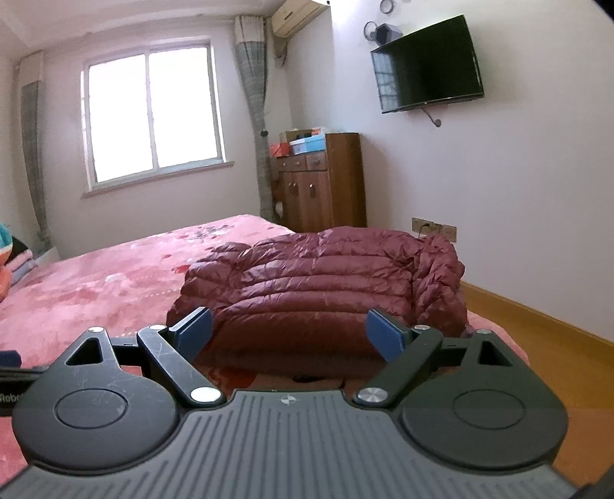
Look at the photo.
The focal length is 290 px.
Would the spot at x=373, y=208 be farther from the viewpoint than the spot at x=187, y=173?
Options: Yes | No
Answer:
No
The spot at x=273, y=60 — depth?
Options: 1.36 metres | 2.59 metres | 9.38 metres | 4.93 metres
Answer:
2.59 metres
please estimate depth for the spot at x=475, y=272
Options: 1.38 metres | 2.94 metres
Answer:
1.38 metres
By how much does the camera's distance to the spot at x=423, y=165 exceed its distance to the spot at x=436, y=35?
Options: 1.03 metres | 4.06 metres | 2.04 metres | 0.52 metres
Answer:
0.52 metres
